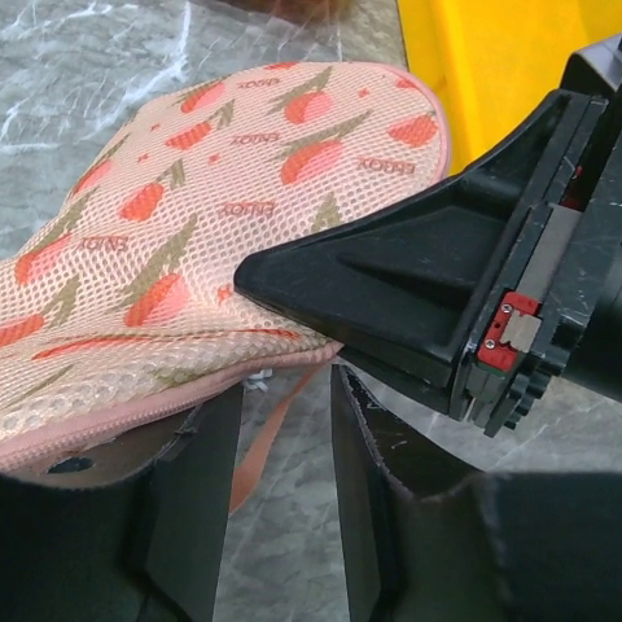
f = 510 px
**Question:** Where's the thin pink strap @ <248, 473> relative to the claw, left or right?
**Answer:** Left

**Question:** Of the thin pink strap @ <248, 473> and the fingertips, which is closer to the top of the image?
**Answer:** The fingertips

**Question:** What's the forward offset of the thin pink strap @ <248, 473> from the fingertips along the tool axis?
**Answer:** 2.1 centimetres

